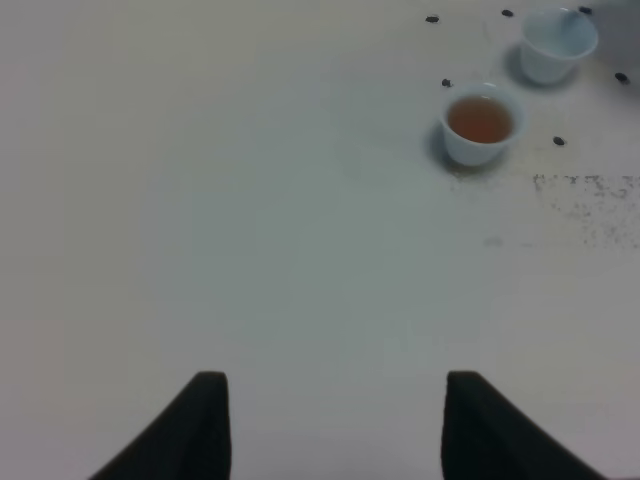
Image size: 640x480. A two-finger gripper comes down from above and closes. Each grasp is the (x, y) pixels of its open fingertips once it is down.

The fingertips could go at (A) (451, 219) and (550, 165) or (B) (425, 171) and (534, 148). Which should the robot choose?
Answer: B

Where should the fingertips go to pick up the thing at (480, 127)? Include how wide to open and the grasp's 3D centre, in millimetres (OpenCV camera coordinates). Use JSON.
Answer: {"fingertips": [[417, 127], [531, 159]], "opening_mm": 75, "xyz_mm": [95, -65, 391]}

